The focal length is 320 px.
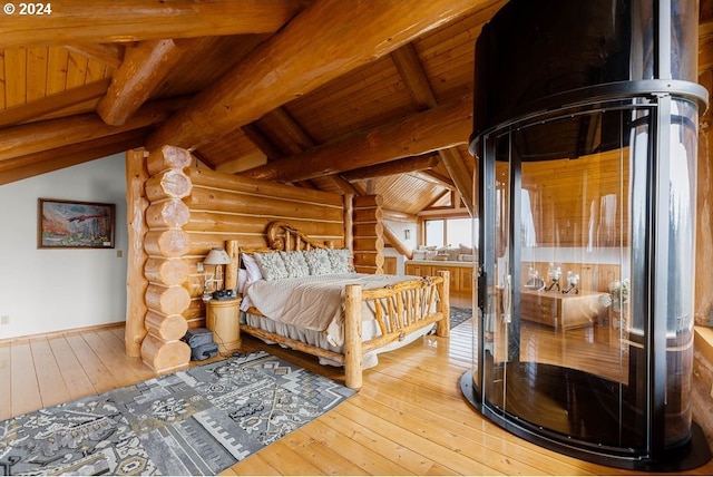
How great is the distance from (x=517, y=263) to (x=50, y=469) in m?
3.68

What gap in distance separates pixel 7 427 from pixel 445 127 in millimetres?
4499

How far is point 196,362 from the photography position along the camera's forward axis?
11.5 ft

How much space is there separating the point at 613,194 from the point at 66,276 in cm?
668

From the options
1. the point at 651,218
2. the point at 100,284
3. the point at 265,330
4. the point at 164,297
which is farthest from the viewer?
the point at 100,284

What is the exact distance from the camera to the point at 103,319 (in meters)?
4.98

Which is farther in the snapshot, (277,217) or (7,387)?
(277,217)

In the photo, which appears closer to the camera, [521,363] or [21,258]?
[521,363]

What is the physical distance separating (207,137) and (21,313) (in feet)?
12.0

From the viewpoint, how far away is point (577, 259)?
3229 millimetres

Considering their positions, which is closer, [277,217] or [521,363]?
[521,363]

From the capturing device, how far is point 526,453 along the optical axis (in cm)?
193

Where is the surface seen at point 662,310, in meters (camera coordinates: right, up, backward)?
(1.68, -0.39, -1.75)

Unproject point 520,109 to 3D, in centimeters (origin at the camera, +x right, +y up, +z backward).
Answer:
(103, 81, -201)

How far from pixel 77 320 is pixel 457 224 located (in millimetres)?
8837

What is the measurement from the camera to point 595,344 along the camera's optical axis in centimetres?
308

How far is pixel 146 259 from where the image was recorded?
372cm

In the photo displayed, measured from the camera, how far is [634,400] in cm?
205

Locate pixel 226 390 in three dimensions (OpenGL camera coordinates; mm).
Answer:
(-1132, -1326, -2785)

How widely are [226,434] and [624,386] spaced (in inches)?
113

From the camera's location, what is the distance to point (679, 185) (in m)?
1.82

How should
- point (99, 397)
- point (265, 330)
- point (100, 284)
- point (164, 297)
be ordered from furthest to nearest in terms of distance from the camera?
point (100, 284), point (265, 330), point (164, 297), point (99, 397)

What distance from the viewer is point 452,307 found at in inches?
252
